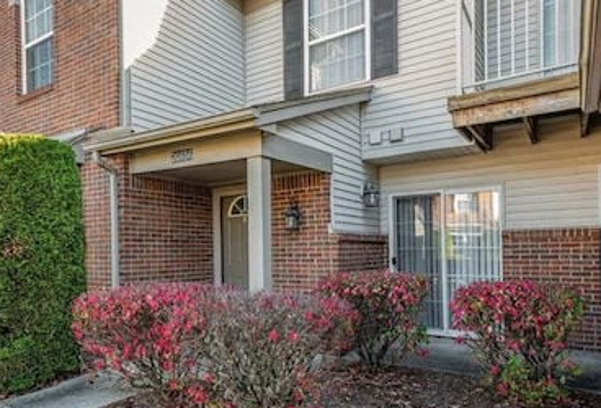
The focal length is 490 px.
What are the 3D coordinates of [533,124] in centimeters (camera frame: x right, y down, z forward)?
(318, -107, 712)

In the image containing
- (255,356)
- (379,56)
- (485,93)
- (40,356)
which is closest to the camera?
(255,356)

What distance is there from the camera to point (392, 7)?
313 inches

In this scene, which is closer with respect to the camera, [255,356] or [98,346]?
[255,356]

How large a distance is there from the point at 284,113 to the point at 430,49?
298cm

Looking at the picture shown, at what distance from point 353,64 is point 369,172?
185cm

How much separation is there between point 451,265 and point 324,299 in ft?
14.1

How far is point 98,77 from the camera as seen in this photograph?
7.24 meters

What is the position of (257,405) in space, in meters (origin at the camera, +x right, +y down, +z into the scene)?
(-0.31, 1.43, 3.35)

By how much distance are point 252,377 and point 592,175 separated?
19.7 feet

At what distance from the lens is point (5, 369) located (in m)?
4.85

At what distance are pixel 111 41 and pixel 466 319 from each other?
6067 millimetres

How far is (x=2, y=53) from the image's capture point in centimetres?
876

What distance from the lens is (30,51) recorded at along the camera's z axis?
850 centimetres

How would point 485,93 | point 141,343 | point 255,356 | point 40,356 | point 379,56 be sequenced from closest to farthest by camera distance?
point 255,356
point 141,343
point 40,356
point 485,93
point 379,56

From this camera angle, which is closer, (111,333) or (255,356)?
(255,356)

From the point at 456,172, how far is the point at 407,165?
0.77 meters

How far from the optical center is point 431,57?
7.67 meters

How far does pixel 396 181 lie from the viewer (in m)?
8.44

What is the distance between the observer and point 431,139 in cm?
762

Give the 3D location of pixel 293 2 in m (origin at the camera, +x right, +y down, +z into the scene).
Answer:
(-0.16, -3.56, 8.92)

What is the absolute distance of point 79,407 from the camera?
4.55 meters

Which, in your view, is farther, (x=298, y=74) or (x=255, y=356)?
(x=298, y=74)
